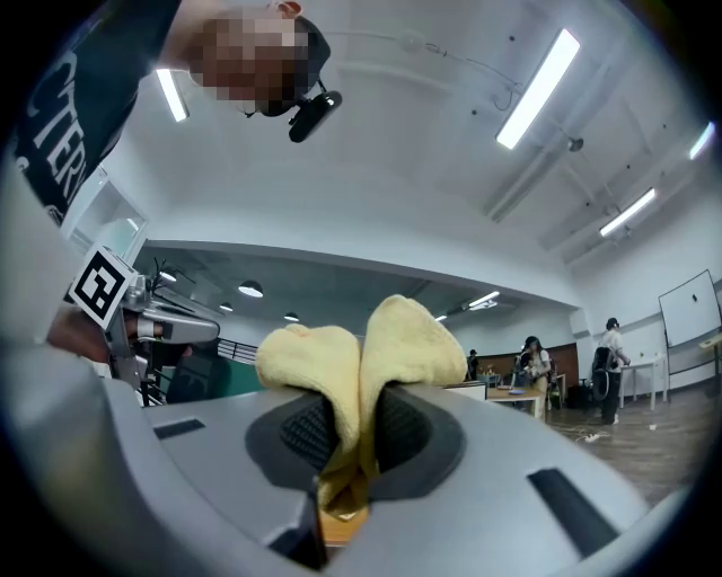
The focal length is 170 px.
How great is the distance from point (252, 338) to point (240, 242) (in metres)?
4.491

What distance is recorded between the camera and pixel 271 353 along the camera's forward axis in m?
0.087

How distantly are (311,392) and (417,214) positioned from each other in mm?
2374

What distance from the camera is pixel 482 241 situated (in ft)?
7.046

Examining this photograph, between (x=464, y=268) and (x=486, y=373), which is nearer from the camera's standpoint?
(x=464, y=268)

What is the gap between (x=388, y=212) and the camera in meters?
2.001

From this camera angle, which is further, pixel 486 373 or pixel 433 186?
pixel 486 373

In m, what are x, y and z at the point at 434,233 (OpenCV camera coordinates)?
(0.923, -0.692, 2.014)

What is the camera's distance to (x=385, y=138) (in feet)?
5.877

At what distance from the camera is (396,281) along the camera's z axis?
4.601 meters

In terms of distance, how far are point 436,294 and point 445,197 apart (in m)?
3.278

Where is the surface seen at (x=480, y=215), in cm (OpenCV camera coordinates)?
(193.7, -119.4, 235.4)

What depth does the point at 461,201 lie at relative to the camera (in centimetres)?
238.5

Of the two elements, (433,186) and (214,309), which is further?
(214,309)

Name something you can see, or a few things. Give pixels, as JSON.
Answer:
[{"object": "cloth", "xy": [366, 366]}]

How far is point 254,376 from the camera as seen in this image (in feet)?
3.708

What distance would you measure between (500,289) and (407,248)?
1532mm

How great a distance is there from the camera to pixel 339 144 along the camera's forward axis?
1.906m
